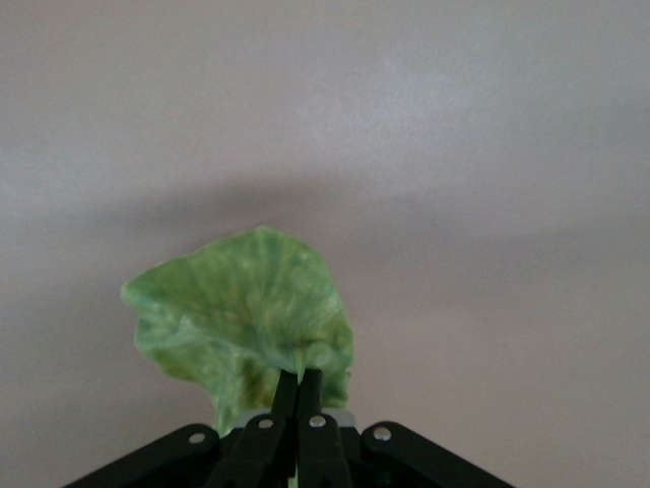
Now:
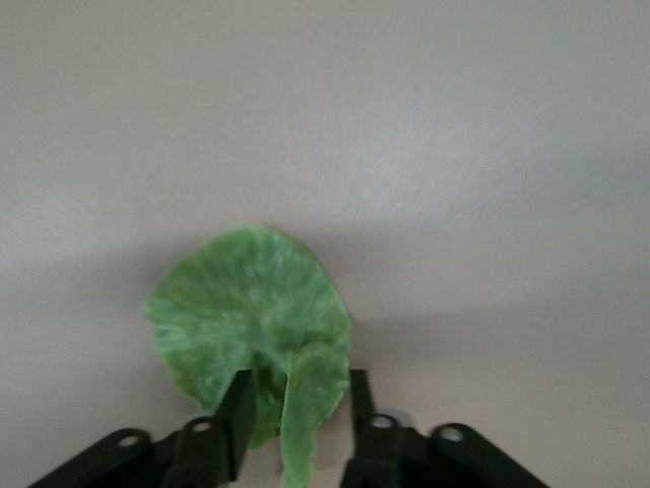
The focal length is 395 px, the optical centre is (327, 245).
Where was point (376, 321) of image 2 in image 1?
[379, 263]
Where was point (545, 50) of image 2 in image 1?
[502, 80]
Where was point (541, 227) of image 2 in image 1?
[493, 202]
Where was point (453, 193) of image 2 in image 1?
[434, 179]
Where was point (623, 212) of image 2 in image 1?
[548, 194]
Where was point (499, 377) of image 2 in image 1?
[459, 301]
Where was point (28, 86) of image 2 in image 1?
[145, 101]
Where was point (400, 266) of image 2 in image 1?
[397, 227]
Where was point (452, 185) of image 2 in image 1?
[434, 173]
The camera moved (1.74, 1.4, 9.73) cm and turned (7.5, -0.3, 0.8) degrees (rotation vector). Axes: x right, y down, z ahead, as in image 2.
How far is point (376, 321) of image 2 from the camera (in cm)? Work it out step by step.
In image 1: (379, 263)
Lens distortion: small
With the camera's turn undone = (379, 263) rotated by (-7.5, 0.3, -0.8) degrees = (382, 315)
Shift in x = 382 - 376 = 6 px, too small to triangulate
Estimated depth ≈ 20.0 cm
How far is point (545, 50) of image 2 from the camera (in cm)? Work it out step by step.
In image 1: (502, 80)
Lens distortion: small
With the camera's turn undone = (502, 80) rotated by (-7.5, 0.3, -0.8) degrees = (495, 135)
Shift in y = 135 - 50 = 85 px
Pixels from centre = 135 - 245 = -110 px
Depth = (focal length · move down - pixels from centre · move ahead) / shift = (395 · 1.4 - (-110) · 9.73) / 85 = (553 - (-1070.3)) / 85 = 1623.3 / 85 = 19.1 cm
